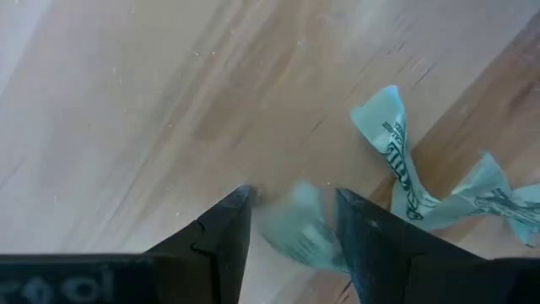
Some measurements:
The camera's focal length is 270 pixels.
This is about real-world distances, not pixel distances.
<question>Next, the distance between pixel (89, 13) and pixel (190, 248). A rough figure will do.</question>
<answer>8 cm</answer>
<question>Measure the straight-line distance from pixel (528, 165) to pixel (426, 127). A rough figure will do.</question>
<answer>4 cm</answer>
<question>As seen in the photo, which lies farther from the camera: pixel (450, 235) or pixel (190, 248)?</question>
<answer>Pixel (450, 235)</answer>
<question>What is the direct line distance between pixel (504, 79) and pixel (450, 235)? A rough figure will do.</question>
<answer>6 cm</answer>
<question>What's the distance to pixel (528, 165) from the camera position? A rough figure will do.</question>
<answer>10 cm</answer>
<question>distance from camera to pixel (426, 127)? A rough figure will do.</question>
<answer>10 cm</answer>
